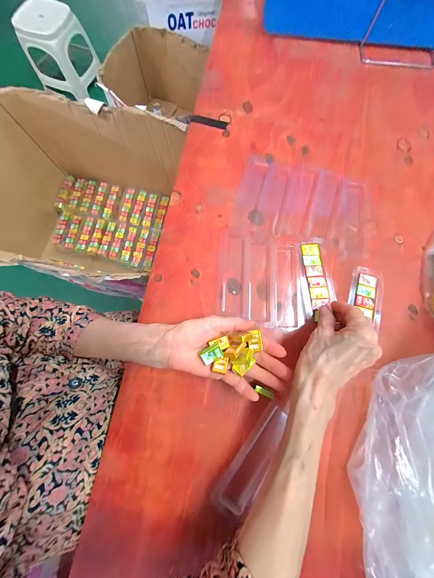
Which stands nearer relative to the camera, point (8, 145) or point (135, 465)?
point (135, 465)

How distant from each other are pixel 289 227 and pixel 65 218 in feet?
2.434

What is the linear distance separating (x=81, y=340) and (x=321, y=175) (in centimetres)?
46.1

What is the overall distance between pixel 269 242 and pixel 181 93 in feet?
5.367

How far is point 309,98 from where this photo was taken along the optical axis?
0.421m

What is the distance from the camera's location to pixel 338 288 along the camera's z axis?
12.25 inches

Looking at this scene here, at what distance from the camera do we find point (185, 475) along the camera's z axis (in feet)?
0.844

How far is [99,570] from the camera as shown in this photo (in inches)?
9.11

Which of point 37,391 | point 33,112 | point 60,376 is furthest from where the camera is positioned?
point 33,112

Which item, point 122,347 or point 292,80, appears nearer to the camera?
point 122,347

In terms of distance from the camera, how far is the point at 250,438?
260 millimetres

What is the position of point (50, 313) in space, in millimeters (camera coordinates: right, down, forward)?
(-226, 33, 281)

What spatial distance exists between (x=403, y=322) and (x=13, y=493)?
510 millimetres

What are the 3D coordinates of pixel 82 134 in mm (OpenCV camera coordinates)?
(-377, -435, 585)

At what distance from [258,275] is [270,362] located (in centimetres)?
13.0

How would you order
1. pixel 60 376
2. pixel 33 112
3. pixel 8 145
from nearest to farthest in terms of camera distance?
pixel 60 376 < pixel 33 112 < pixel 8 145

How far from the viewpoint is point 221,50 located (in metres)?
0.443

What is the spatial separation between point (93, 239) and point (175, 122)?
1.418 ft

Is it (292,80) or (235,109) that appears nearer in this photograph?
(235,109)

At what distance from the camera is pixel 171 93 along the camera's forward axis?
137.6cm

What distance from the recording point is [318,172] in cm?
37.0

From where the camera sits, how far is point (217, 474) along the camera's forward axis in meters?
0.254

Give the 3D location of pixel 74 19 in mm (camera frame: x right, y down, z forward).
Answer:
(-766, -1453, 1120)
